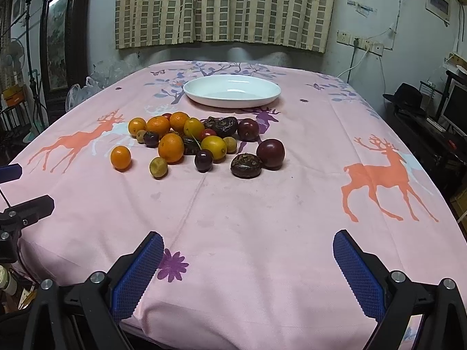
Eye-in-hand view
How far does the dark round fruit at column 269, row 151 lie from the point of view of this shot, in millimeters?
294 mm.
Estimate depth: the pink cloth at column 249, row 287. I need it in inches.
6.2 in.
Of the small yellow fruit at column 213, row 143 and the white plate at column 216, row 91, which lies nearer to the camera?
The small yellow fruit.
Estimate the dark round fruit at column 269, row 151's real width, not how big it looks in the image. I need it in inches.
1.5 in.
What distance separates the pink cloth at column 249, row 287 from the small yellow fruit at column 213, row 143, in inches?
8.1 in.
